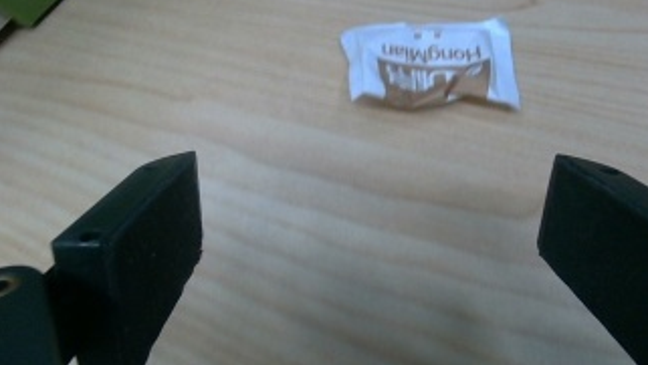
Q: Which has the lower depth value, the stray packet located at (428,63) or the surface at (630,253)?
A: the surface at (630,253)
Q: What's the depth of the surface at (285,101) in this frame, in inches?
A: 6.5 inches
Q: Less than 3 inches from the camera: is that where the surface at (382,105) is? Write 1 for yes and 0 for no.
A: 0
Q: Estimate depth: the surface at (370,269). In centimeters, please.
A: 13.0 centimeters
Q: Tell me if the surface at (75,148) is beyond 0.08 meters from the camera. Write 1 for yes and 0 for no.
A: 1
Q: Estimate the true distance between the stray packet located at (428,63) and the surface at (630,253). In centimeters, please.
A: 10.6 centimeters
